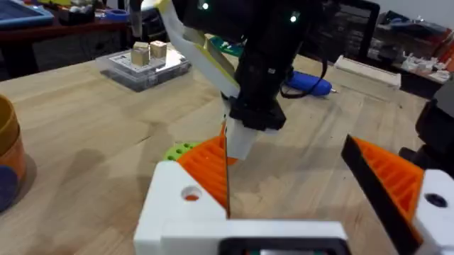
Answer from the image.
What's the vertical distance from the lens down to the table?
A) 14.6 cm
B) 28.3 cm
B) 28.3 cm
